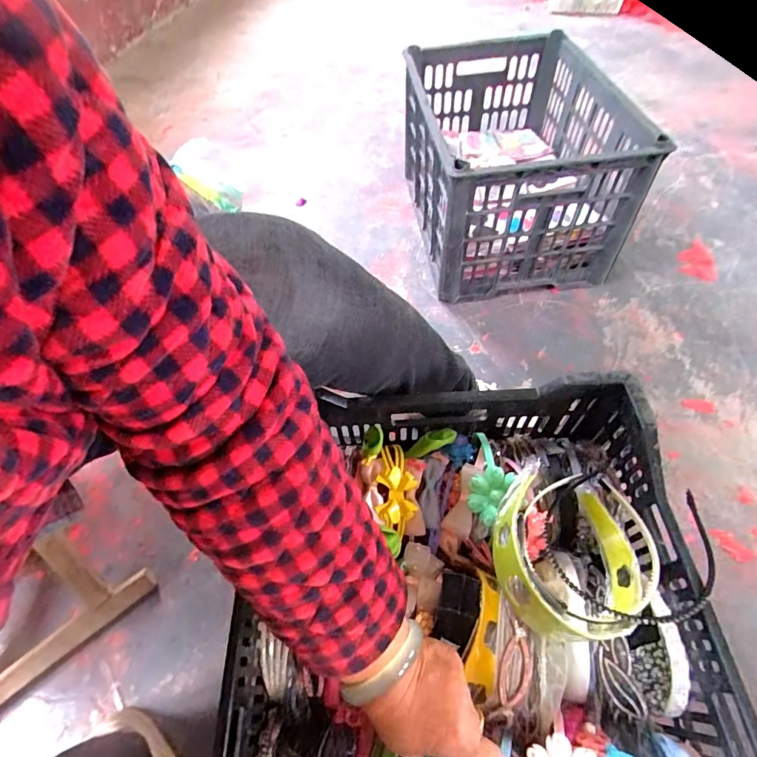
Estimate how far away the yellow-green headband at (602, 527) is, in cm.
39.2
